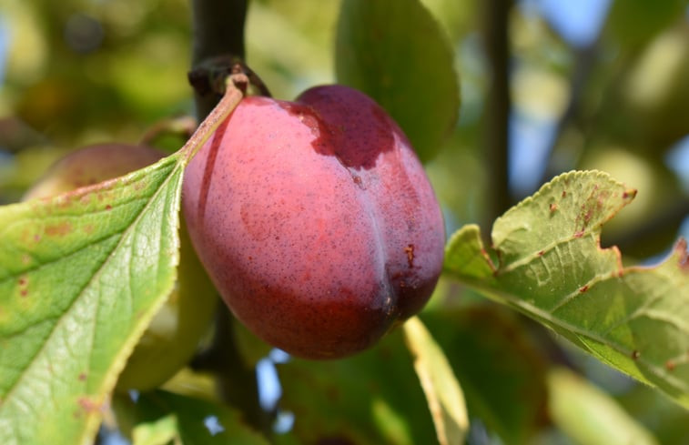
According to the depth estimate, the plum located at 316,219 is 211 mm from the camera.
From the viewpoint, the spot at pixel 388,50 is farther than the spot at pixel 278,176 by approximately 50 mm.
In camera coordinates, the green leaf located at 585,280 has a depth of 216 mm.
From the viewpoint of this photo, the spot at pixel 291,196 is 212 mm away.
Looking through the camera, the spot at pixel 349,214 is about 214 mm away.
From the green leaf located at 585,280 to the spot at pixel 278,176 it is 54 mm.
